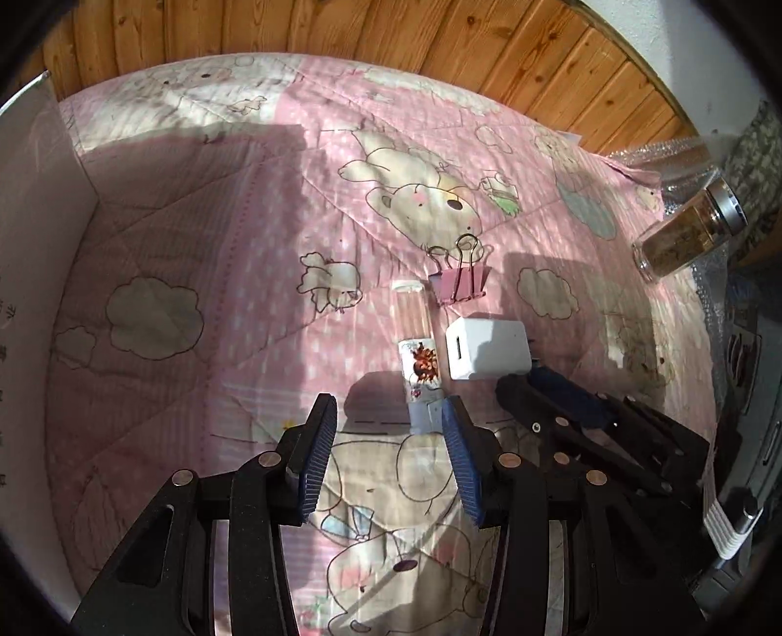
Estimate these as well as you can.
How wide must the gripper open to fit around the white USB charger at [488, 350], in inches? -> 1.3in wide.
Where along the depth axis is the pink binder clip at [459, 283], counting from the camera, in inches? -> I'd estimate 6.8in.
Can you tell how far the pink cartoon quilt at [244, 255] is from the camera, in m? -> Roughly 0.149m from the viewpoint.
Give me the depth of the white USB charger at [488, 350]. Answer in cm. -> 14.8cm or so.
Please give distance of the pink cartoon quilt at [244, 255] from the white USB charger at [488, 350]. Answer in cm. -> Looks like 14.0cm.
